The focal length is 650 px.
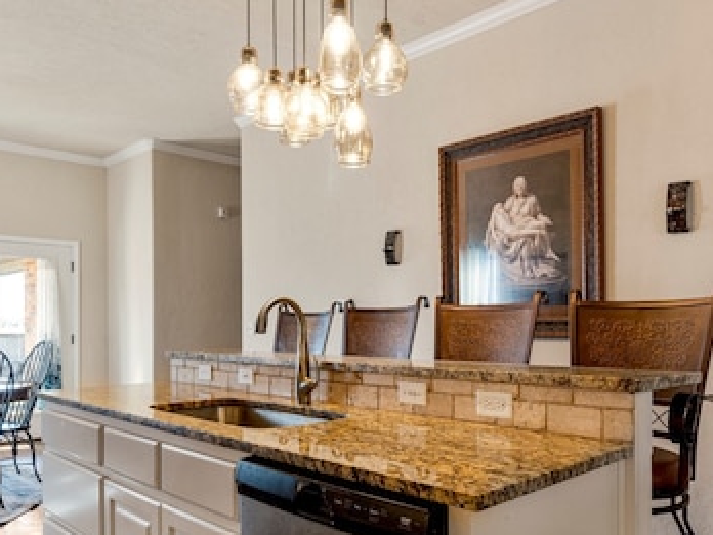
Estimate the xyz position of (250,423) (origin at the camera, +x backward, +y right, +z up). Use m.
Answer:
(-2.38, -0.39, -0.58)

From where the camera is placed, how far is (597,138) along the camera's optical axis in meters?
3.31

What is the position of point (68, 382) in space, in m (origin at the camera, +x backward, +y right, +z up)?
(-6.50, -2.92, -1.17)

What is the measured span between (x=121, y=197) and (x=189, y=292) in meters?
1.24

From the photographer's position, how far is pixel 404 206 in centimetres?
425

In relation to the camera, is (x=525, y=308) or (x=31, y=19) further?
(x=31, y=19)

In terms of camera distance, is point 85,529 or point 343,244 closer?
point 85,529

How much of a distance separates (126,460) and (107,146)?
5208mm

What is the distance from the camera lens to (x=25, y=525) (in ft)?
11.9

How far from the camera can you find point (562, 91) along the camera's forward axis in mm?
3516

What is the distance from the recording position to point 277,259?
519cm

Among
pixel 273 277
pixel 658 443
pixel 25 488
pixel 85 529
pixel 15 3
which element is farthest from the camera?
pixel 273 277

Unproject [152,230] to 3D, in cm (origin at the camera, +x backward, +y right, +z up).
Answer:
(-629, -196, 34)

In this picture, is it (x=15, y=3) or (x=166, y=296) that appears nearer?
(x=15, y=3)

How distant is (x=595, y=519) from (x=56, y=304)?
245 inches

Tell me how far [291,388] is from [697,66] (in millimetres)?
2339

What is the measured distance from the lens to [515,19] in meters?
3.75

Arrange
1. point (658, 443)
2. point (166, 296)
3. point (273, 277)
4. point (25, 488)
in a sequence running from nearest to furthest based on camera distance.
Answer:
point (658, 443)
point (25, 488)
point (273, 277)
point (166, 296)

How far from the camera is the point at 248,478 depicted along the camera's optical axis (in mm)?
1477

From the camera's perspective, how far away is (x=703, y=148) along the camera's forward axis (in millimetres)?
2981

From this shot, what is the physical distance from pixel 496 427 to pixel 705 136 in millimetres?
2033

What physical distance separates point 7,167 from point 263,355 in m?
4.88

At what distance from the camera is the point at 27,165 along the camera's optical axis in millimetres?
6454
